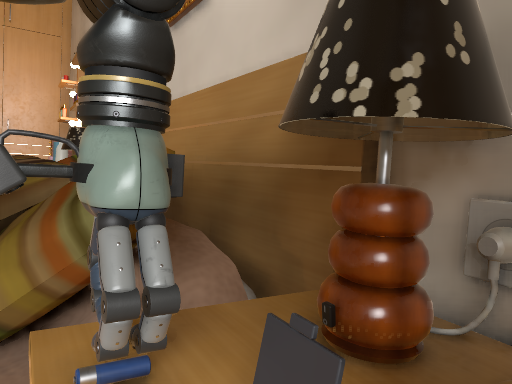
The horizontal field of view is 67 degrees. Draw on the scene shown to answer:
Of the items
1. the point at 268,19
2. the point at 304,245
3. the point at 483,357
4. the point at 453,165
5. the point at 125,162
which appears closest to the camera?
the point at 125,162

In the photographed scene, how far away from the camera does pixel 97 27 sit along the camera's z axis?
23.0 cm

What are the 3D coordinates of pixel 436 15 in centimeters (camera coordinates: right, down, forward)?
(12.8, -12.5, 27.6)

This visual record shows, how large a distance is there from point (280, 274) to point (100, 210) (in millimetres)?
464

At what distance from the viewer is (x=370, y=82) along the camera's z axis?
0.27 metres

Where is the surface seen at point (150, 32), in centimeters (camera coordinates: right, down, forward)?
(-6.4, -9.6, 23.6)

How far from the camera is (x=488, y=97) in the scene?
271 millimetres

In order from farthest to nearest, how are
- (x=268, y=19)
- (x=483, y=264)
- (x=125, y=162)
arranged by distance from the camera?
1. (x=268, y=19)
2. (x=483, y=264)
3. (x=125, y=162)

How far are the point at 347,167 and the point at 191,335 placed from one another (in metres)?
0.30

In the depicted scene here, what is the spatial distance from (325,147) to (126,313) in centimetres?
41.3

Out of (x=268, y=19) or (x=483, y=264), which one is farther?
(x=268, y=19)

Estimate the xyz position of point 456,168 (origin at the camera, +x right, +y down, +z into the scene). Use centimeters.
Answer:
(22.5, -2.6, 43.7)

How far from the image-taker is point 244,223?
760 mm

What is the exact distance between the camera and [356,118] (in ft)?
1.45

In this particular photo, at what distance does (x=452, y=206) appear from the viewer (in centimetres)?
44.0

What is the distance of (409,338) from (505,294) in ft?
0.48

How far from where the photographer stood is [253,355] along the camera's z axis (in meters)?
0.32

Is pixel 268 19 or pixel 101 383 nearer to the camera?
pixel 101 383

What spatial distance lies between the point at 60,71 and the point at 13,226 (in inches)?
151.16

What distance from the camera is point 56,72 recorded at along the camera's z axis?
12.598ft

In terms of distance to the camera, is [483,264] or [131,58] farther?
[483,264]

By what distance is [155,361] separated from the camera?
0.30 metres

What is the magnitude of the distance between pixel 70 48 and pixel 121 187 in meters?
4.33
